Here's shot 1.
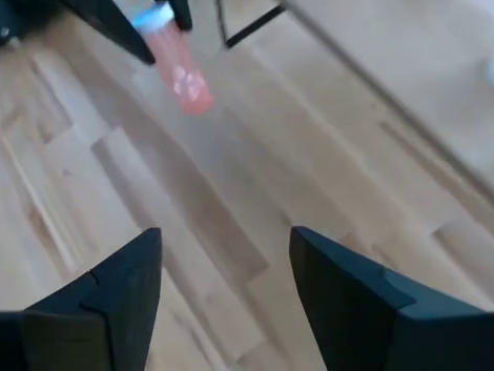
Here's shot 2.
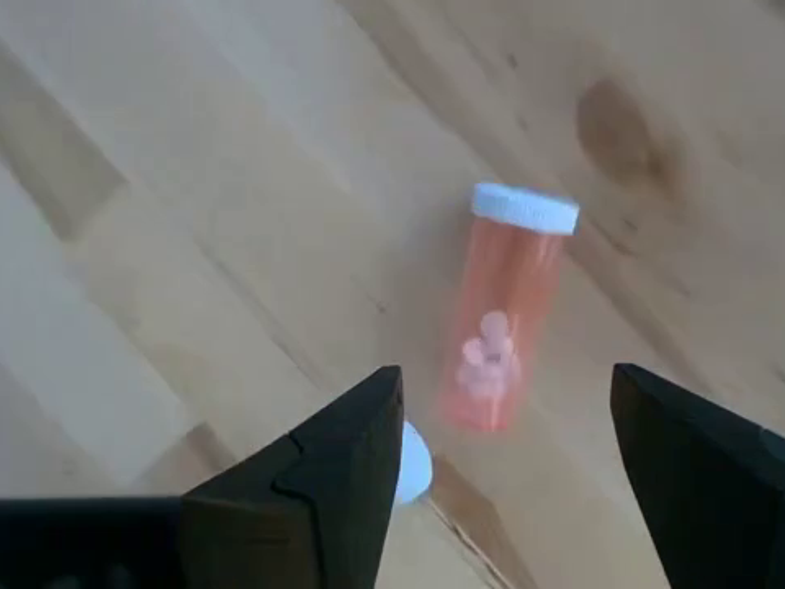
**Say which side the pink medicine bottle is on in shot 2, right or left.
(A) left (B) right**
(B) right

